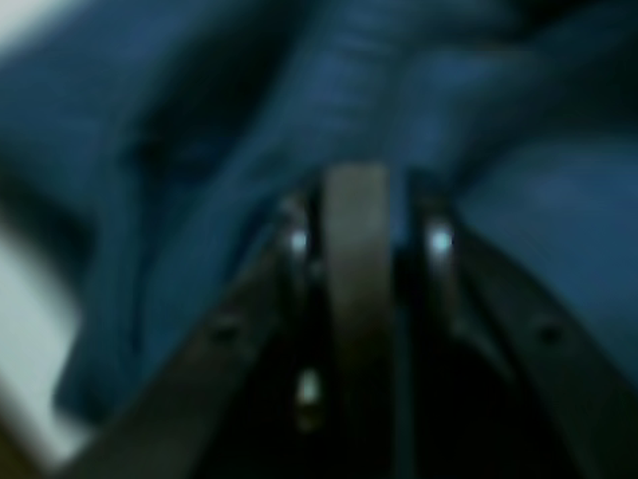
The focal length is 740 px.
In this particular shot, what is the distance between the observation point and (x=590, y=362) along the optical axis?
7.3cm

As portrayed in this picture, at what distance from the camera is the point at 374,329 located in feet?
0.314

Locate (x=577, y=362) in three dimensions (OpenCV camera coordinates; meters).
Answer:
(0.027, 0.013, 0.073)

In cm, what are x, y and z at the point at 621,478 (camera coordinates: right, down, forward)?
(2.5, 2.0, 5.9)

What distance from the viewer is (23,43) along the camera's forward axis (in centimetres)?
17.9

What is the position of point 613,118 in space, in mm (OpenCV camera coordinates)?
(60, -25, 147)

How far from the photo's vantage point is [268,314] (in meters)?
0.087

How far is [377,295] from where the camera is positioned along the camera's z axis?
0.314ft

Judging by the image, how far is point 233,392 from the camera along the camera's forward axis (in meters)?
0.075

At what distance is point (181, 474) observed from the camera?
0.064m

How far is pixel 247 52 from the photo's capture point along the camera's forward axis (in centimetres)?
15.4

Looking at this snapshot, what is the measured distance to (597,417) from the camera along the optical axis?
0.066m

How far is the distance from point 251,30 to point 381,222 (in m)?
0.073
